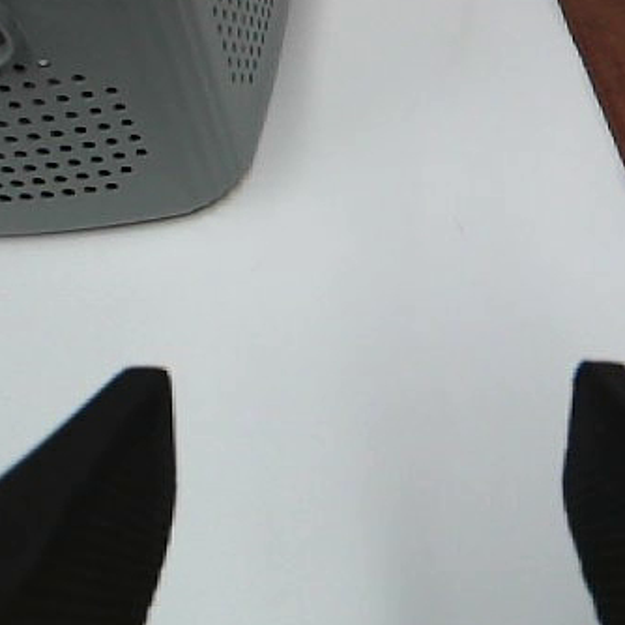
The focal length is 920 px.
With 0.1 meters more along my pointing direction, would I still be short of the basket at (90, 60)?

Yes

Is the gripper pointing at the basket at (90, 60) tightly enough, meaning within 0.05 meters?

No

